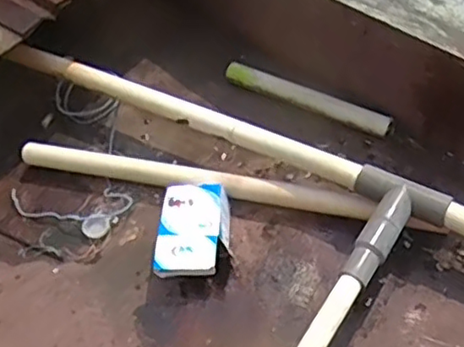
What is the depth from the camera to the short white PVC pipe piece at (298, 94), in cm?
94.8
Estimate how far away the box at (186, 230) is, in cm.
80.0
